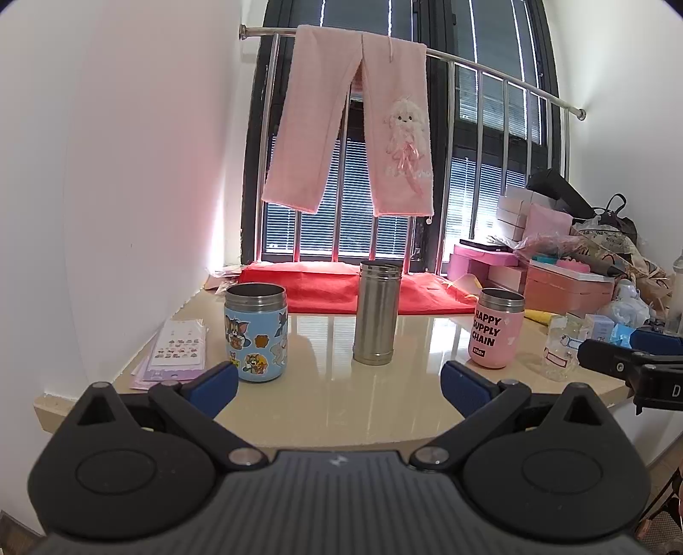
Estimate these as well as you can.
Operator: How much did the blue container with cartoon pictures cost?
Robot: Can't tell from the photo
Operator: Need depth of the point at x=456, y=218 from the camera. Report lengths in cm. Leave out the unit.
Robot: 116.8
Operator: How far does the point at x=71, y=314 lie from the point of view of this shot (cm)? Leave out the unit.
Robot: 25.0
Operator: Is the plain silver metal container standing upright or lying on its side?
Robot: Standing upright
Operator: Find the depth of the tabletop at x=333, y=384. Report lengths in cm. Leave out the unit.
Robot: 40.7
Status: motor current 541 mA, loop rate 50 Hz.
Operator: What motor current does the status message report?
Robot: The reported motor current is 541 mA.
Operator: Out of the point at x=157, y=161 and the point at x=377, y=441, which one is the farther away?
Robot: point at x=157, y=161
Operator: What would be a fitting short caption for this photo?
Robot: Robot gripper facing a cluttered window ledge
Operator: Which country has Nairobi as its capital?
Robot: Kenya
